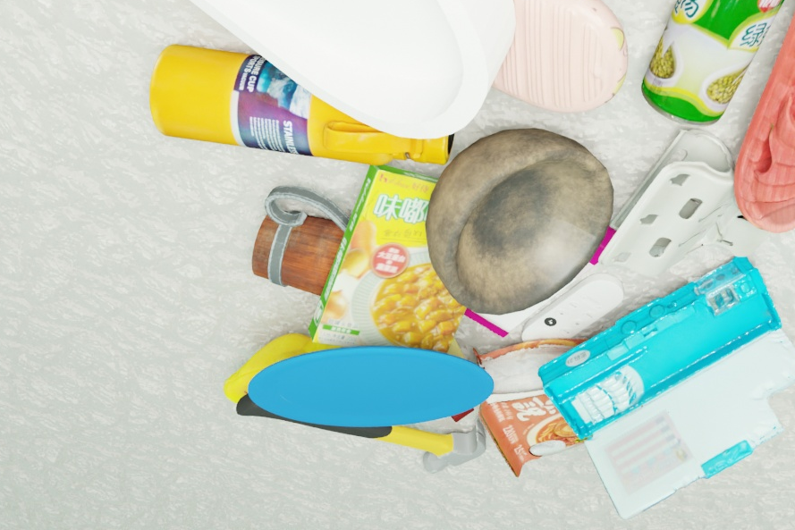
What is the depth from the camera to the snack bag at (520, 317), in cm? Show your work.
Edges: (466, 317), (615, 231)
Real size across the line of sight ≈ 16.9 cm
Size in the image = sqrt((615 - 466)^2 + (317 - 231)^2) = 172 px
Focal length ≈ 820 px
Distance = focal length * real size / size in the image = 820 * 16.9 / 172 = 80.6 cm
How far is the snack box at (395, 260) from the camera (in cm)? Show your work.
Edges: (387, 166), (387, 344)
Real size across the line of sight ≈ 15.8 cm
Size in the image = 344 - 166 = 178 px
Distance = focal length * real size / size in the image = 820 * 15.8 / 178 = 72.8 cm
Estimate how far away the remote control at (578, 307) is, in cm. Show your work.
Edges: (522, 341), (612, 275)
Real size across the line of sight ≈ 11.4 cm
Size in the image = sqrt((612 - 522)^2 + (341 - 275)^2) = 112 px
Distance = focal length * real size / size in the image = 820 * 11.4 / 112 = 83.5 cm
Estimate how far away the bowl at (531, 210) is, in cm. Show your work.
Edges: (425, 221), (609, 221)
Real size across the line of sight ≈ 15.2 cm
Size in the image = 609 - 425 = 184 px
Distance = focal length * real size / size in the image = 820 * 15.2 / 184 = 67.7 cm
